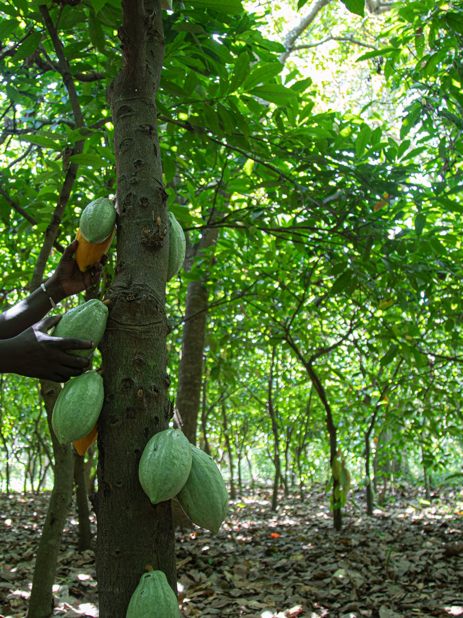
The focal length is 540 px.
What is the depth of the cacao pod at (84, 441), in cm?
101.7
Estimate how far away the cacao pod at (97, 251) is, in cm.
123.2
